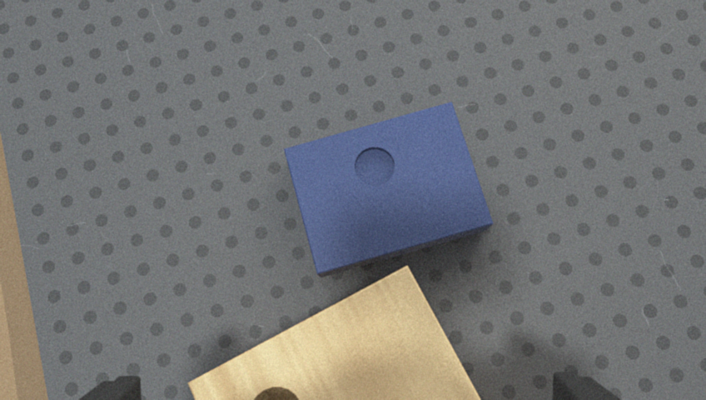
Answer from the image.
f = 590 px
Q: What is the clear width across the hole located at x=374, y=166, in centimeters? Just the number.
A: 1.7
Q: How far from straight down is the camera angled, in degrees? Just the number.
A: 13
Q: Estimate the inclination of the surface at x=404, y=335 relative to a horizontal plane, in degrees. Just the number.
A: 0
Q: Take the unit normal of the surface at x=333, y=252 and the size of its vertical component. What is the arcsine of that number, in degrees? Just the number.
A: 90
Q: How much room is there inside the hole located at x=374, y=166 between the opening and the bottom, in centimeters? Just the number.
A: 0.4
